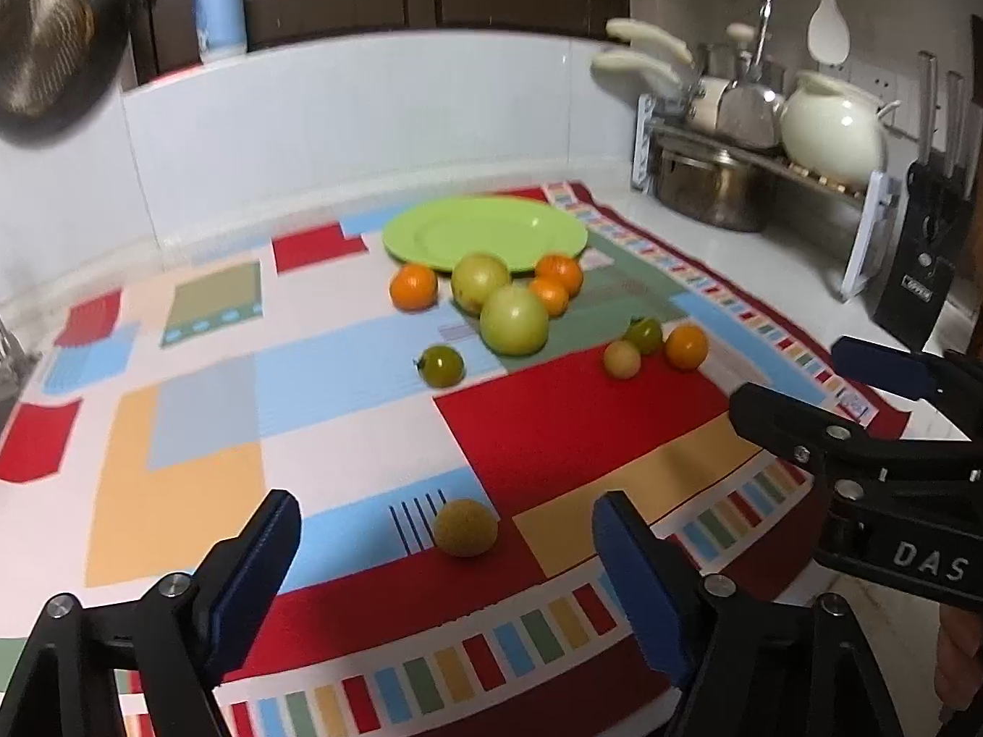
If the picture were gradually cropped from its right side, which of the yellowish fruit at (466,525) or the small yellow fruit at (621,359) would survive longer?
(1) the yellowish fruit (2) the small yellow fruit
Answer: (1) the yellowish fruit
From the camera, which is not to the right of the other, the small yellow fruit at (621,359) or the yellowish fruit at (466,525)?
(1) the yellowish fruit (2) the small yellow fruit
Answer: (1) the yellowish fruit
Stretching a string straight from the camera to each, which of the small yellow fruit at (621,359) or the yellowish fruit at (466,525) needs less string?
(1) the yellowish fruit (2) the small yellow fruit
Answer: (1) the yellowish fruit
